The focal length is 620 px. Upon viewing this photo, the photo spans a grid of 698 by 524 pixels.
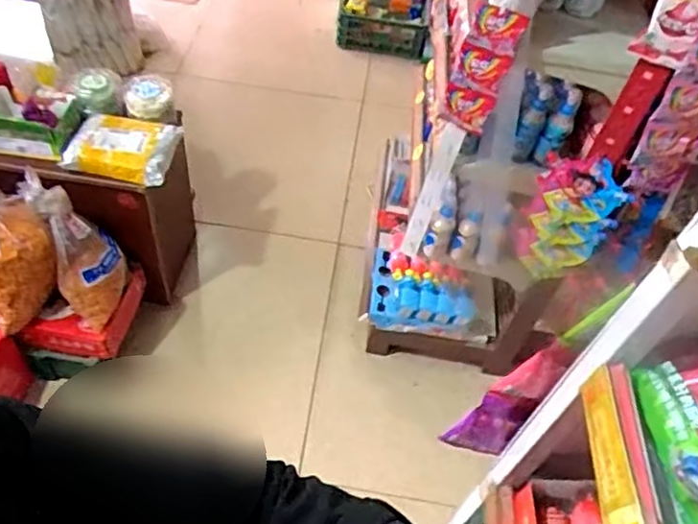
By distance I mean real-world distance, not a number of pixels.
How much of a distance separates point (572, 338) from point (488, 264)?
3.346 feet

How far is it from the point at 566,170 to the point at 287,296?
3.579 feet

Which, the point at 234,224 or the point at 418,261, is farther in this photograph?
the point at 234,224

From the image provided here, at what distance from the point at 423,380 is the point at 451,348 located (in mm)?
129

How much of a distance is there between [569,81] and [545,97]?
1.91 inches

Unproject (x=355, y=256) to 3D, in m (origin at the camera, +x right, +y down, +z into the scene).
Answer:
(0.020, -0.017, 2.064)

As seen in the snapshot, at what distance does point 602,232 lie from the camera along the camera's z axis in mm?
1245

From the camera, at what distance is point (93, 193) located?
159.1 cm

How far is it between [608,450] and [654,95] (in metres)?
0.788

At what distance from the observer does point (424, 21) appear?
268.1cm

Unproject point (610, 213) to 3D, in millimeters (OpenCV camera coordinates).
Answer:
(488, -91, 1189)

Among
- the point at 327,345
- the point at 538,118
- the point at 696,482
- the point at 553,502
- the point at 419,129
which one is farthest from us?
the point at 327,345

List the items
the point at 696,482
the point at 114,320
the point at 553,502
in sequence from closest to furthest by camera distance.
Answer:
the point at 696,482
the point at 553,502
the point at 114,320

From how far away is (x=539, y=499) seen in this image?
0.555 metres

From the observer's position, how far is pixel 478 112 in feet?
3.668

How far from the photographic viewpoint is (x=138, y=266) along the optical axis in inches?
67.81

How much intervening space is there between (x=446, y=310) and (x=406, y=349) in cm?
24.1

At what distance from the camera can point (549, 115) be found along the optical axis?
3.866 ft

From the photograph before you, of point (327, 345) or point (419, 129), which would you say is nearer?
point (419, 129)

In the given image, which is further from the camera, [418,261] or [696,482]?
[418,261]

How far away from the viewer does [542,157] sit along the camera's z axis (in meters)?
1.243

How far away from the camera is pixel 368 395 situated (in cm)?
189.8

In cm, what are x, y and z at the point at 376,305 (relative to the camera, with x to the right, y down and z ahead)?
(7.5, 12.2, 172.7)
